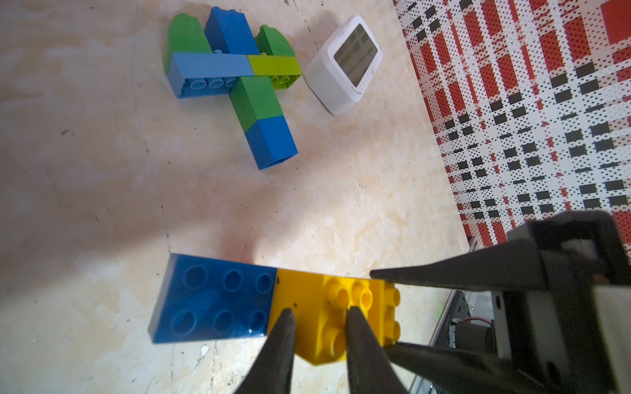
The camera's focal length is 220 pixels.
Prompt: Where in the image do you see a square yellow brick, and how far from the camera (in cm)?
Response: column 299, row 293, 10.1 cm

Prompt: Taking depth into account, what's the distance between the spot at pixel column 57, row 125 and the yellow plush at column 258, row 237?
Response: no yellow plush in view

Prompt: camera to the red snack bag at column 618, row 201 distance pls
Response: red snack bag not visible

